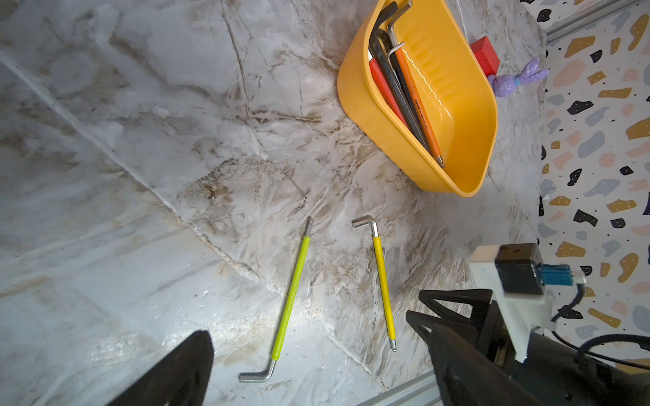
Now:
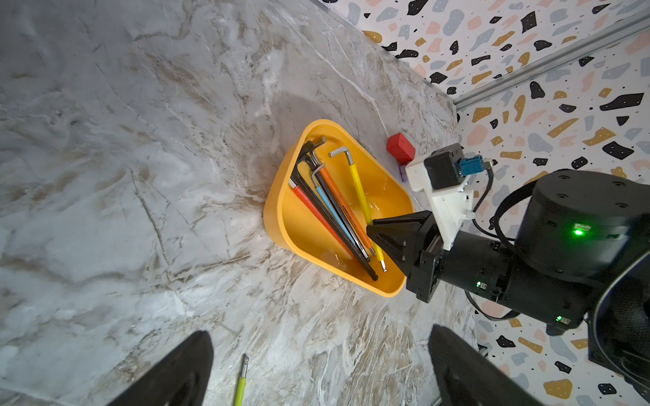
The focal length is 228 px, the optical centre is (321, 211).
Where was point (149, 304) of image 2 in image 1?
[230, 132]
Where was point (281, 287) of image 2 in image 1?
[347, 165]
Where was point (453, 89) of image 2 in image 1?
[546, 14]
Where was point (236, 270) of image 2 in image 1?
[307, 130]
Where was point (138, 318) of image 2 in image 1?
[219, 141]
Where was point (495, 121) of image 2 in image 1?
[598, 53]
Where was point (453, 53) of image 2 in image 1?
out of view
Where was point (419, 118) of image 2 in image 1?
[504, 35]
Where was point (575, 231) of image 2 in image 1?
out of view
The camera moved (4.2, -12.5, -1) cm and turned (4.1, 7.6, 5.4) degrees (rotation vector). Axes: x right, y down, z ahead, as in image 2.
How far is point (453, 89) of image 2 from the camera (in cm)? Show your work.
Match in image 1: (546, 14)
Lens distortion: small, but non-square pixels can throw off triangulation
Depth ≈ 66.9 cm
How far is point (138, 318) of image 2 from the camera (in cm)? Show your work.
Match in image 1: (219, 141)
Lens distortion: small, but non-square pixels can throw off triangulation
Depth ≈ 20.6 cm
